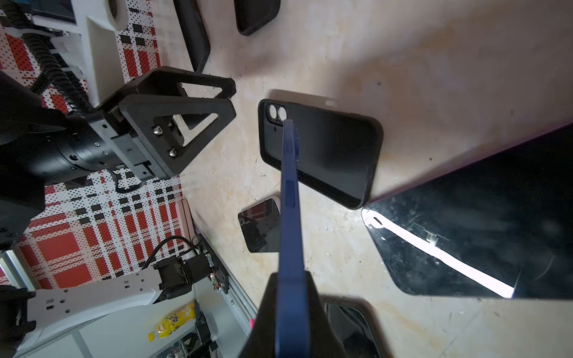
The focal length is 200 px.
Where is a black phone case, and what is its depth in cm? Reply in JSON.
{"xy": [339, 138], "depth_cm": 17.6}
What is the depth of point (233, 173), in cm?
36.2
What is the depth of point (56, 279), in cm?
61.4
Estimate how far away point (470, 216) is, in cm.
11.4
